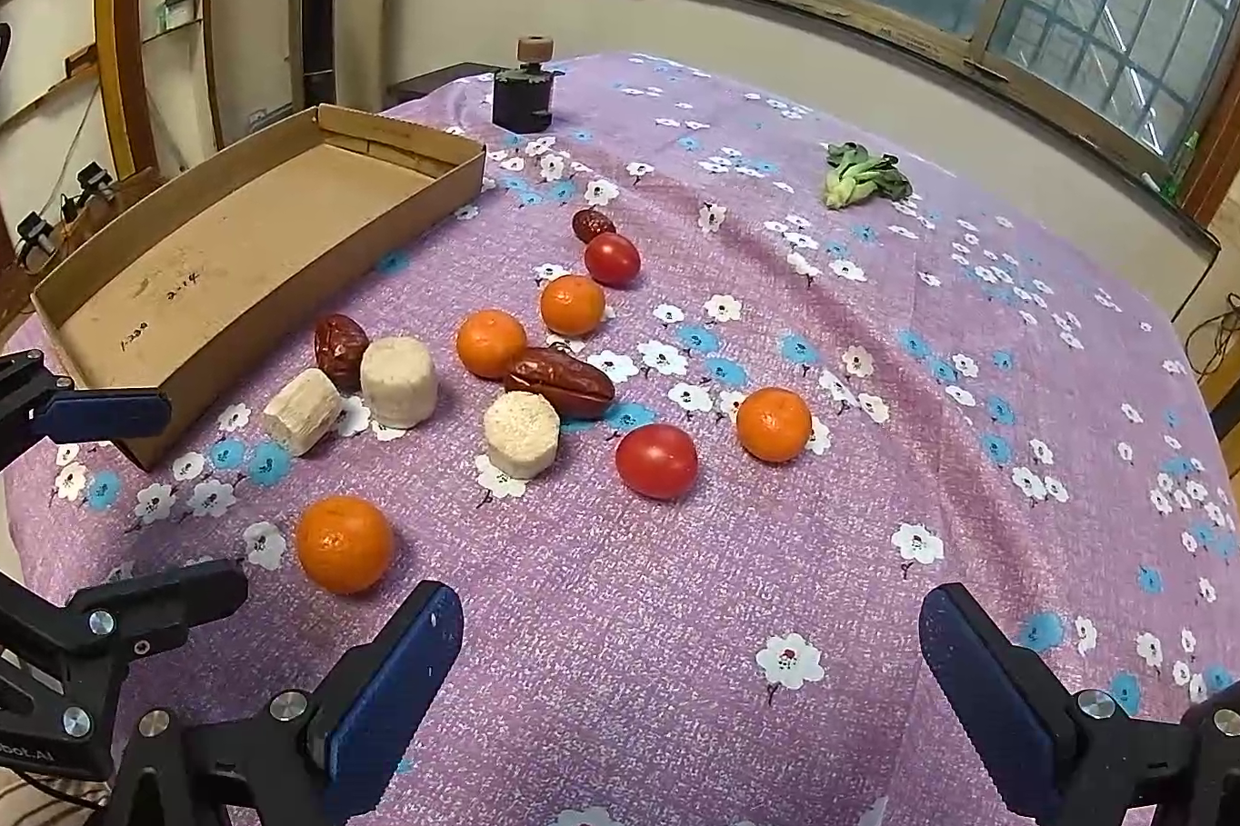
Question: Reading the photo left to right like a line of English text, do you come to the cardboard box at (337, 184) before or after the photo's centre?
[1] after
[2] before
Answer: 2

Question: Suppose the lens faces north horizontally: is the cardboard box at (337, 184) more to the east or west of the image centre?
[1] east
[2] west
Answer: 2

